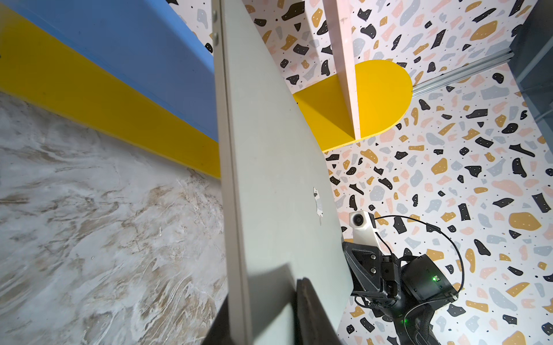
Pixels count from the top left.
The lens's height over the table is 36.3 cm.
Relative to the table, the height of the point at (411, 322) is 39.5 cm.
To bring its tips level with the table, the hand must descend 31.5 cm.
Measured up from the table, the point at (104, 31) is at 14.1 cm.
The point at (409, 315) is 39.4 cm above the table.
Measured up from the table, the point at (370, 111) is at 42.9 cm.
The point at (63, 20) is 14.2 cm above the table.
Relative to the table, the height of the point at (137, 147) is 0.0 cm.
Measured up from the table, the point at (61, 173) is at 0.0 cm.
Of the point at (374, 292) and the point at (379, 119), the point at (374, 292) is lower.
